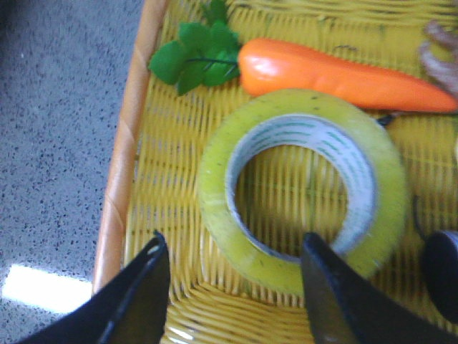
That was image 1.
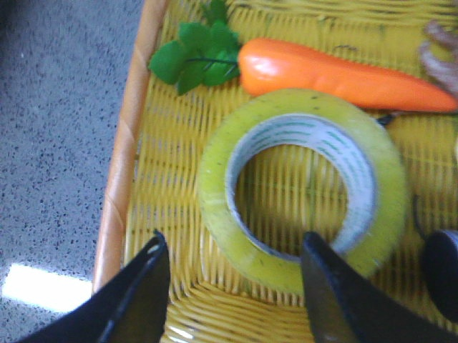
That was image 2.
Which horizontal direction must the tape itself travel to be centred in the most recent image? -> Left
